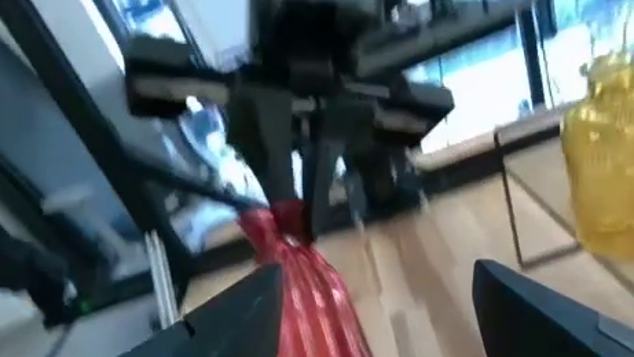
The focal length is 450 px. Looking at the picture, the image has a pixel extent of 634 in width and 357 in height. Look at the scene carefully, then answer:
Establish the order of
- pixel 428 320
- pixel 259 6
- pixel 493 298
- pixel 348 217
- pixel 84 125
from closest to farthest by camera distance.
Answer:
pixel 493 298
pixel 259 6
pixel 428 320
pixel 84 125
pixel 348 217

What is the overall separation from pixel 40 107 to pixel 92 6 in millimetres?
825

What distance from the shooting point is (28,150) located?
286.6cm

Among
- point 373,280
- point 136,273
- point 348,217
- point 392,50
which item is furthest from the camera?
point 392,50

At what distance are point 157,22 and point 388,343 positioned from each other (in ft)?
11.620

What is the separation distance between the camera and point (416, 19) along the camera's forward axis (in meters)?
1.131

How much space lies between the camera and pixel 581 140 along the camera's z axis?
273mm

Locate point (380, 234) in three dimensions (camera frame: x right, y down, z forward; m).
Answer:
(0.099, 0.087, 0.682)

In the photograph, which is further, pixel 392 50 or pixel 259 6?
pixel 392 50

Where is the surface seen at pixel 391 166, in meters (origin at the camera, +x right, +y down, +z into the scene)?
(0.119, -0.018, 0.706)

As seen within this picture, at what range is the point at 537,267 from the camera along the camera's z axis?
19.69 inches

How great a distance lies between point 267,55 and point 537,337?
202 millimetres

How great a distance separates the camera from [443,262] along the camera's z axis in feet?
1.862

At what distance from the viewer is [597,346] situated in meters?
0.061

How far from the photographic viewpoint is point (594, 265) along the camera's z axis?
18.42 inches

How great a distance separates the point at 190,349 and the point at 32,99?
3.657 metres

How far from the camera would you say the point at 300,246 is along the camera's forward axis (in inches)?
8.45

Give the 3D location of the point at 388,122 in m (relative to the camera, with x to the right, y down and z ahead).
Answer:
(0.045, -0.034, 0.277)

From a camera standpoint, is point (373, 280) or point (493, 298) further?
point (373, 280)

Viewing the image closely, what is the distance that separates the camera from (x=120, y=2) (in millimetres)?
3443

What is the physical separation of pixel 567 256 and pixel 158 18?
357.6cm

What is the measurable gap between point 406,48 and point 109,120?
26.56 inches

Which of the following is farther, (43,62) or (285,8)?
(43,62)
